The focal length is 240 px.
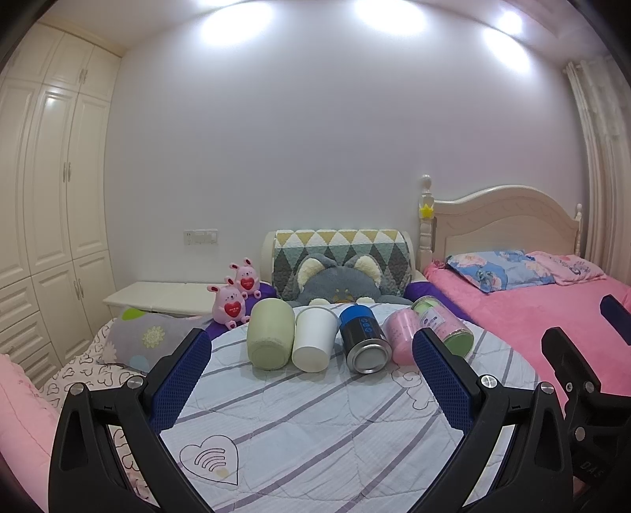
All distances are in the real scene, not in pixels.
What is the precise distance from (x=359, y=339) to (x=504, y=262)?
122.9 cm

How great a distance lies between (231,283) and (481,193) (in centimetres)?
138.3

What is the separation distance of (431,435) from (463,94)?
1642 millimetres

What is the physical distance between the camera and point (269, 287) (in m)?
1.089

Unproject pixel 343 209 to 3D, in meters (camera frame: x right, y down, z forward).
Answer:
(0.177, -0.262, 1.256)

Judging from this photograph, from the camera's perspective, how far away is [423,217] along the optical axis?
1170 mm

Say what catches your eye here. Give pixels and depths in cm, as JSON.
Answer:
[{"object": "blue can-like cup", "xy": [365, 343], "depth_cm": 30.4}, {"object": "white cup", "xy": [314, 339], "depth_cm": 32.0}, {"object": "grey cat cushion", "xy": [339, 280], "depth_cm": 98.7}, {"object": "pink cup", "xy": [402, 336], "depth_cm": 31.7}, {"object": "striped white cloth", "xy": [316, 426], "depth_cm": 22.2}, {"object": "green lid", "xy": [459, 344], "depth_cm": 28.7}]

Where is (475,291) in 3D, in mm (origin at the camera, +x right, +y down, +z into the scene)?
(732, 140, 890)

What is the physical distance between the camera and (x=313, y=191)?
1240mm

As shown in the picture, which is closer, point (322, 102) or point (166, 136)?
point (322, 102)

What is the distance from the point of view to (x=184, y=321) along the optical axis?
0.971 meters

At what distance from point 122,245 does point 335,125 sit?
1671 mm

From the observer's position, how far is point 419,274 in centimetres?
117.3

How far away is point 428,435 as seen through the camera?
0.187 m

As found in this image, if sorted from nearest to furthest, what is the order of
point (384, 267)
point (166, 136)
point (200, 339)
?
1. point (200, 339)
2. point (384, 267)
3. point (166, 136)

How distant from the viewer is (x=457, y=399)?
2.51 inches

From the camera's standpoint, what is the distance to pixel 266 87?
1.084 metres

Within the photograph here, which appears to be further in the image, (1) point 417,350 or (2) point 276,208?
(2) point 276,208
